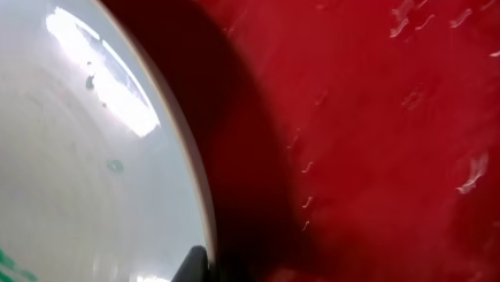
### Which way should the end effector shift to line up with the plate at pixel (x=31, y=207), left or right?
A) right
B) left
B) left

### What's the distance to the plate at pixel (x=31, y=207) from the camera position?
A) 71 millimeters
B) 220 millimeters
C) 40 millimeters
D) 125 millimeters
D) 125 millimeters

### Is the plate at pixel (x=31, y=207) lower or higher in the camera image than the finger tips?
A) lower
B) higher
B) higher

